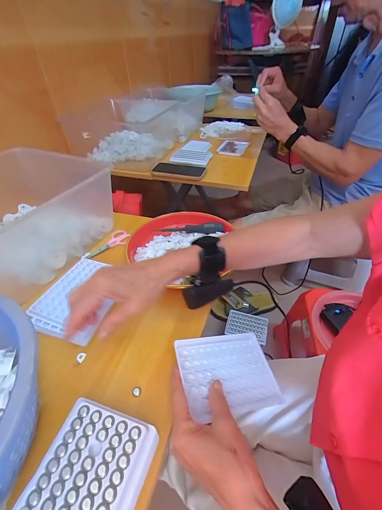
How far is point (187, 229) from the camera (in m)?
0.50
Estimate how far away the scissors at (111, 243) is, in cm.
51.2
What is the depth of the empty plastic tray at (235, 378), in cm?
31.8
